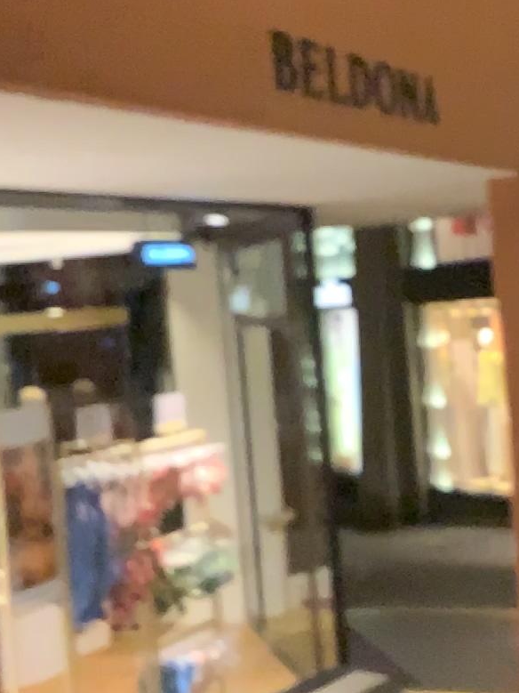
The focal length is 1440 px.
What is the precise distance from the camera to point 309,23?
417cm

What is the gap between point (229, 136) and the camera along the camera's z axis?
3.99 metres

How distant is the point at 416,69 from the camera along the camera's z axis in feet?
15.7

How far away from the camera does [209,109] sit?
370 cm
